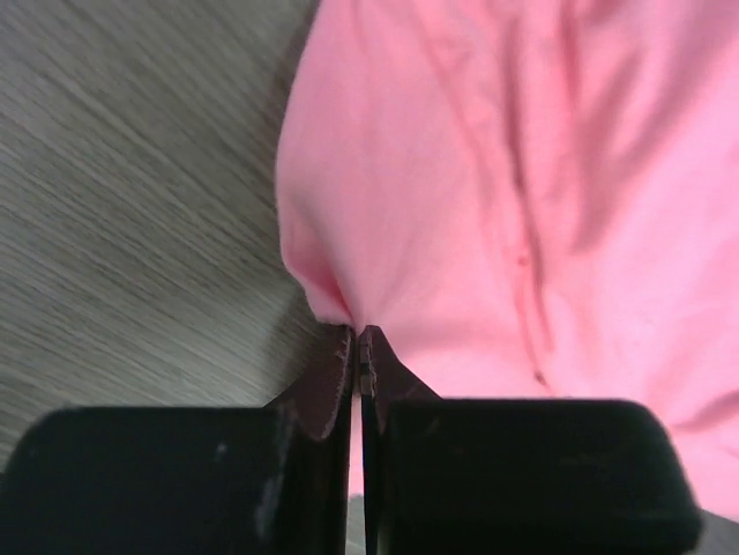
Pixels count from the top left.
Can you tell how much farther the camera is from the pink cloth at (497, 197) than from point (210, 215)? 3.6 cm
Which is nearest the camera out of point (449, 382) and point (307, 315)? point (307, 315)
Point (381, 179) vs point (62, 192): is the first one nearer the camera? no
For this image, determine the depth of point (676, 348). 25.1 cm
Give me the range from the camera to point (595, 327). 21.4 cm
how far is the pink cloth at (497, 197) from point (381, 179) in real life 5.0 cm
